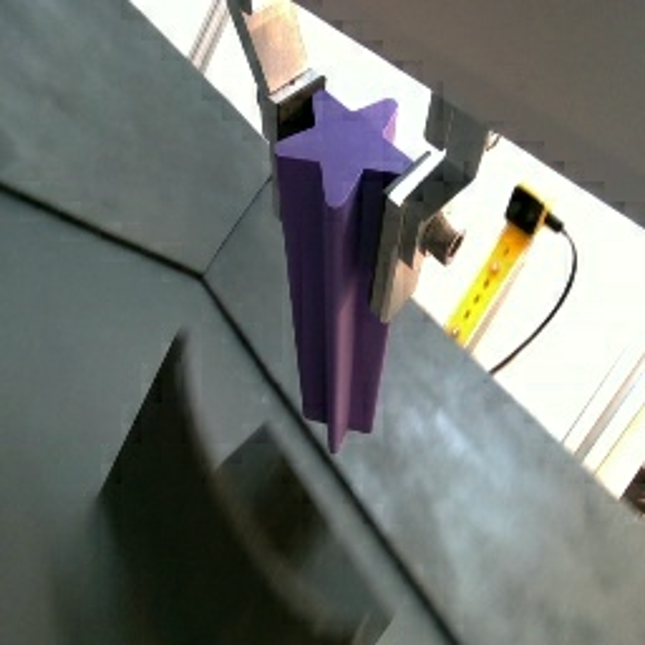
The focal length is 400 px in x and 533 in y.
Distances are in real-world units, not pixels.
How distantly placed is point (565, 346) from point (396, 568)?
0.325 metres

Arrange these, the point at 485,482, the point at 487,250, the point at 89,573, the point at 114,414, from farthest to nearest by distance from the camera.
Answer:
the point at 487,250 → the point at 485,482 → the point at 114,414 → the point at 89,573

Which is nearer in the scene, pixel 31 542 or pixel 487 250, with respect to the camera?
pixel 31 542

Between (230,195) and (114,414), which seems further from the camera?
(230,195)

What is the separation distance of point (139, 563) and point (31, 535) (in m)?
0.043

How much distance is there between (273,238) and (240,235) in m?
0.046

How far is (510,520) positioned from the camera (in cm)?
35.8

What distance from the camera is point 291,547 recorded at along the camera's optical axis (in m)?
0.232

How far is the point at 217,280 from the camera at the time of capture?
19.99 inches

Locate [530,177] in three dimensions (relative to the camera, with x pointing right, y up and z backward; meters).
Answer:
(0.297, 0.153, -0.540)

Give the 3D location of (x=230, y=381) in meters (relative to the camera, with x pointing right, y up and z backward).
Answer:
(-0.080, -0.040, -0.374)

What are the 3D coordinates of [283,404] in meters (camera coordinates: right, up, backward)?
(-0.033, -0.063, -0.421)

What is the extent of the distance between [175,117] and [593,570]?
1.832 feet

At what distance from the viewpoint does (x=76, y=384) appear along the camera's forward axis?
234 millimetres

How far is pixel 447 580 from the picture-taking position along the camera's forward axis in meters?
0.329

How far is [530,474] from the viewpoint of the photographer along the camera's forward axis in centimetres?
38.3

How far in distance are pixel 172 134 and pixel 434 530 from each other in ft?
1.426

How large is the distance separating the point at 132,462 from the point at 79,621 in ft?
0.169

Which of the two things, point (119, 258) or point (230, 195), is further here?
point (230, 195)

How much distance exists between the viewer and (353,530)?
33.5 centimetres

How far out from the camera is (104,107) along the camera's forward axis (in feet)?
1.314

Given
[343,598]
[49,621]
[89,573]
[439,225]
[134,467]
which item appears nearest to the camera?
[439,225]

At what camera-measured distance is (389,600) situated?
29.6cm
